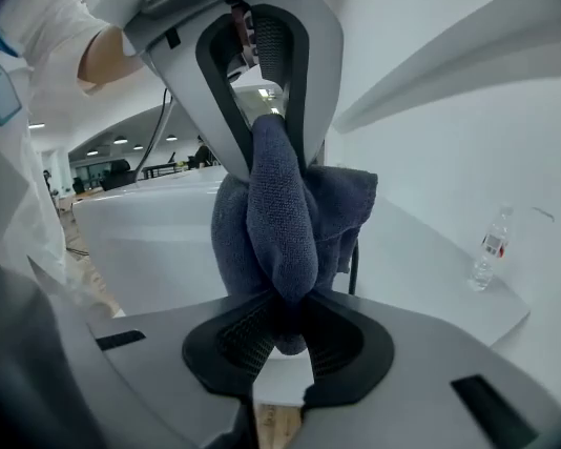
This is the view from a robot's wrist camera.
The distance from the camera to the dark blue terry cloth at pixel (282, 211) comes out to 7.9 cm.
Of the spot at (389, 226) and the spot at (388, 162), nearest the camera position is the spot at (389, 226).
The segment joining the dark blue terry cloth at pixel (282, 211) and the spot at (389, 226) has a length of 68.7 cm.
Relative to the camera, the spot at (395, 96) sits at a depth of 66.2 cm.
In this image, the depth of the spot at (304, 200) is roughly 8.2 cm.
